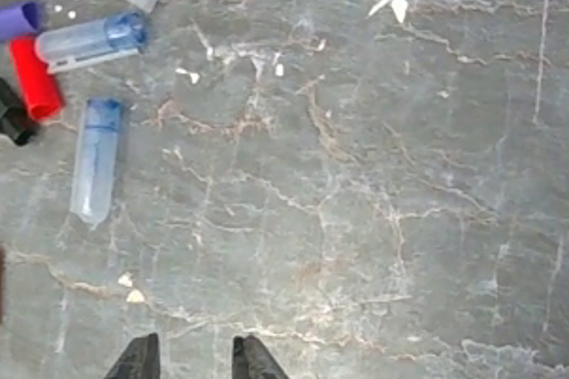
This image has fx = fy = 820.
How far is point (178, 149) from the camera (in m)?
0.283
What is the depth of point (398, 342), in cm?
24.4
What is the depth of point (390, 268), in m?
0.247
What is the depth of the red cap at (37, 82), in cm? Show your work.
Real span ≈ 3.3 cm
Opposite edges: (23, 38), (49, 118)
Span in the image = √((49 - 23)² + (118 - 38)²) = 84 px
Distance from the camera = focal length × real span / span in the image = 820 × 3.3 / 84 = 32.2 cm
